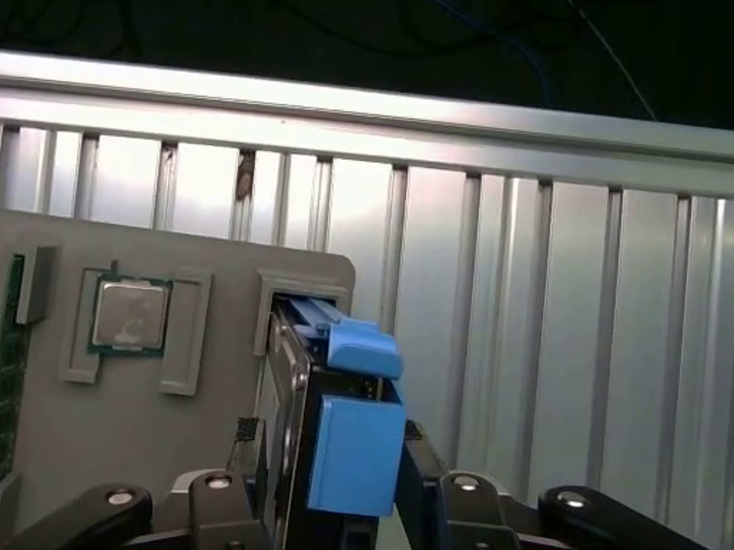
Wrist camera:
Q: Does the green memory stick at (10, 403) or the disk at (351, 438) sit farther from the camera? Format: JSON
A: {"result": "green memory stick"}
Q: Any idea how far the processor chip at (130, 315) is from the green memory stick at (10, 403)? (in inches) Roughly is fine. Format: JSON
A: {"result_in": 3}
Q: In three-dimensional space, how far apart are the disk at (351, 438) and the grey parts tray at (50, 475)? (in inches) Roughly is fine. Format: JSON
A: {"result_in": 8}
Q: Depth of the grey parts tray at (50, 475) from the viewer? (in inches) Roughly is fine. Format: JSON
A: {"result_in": 11}
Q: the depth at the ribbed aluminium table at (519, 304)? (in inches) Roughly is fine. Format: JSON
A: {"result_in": 12}
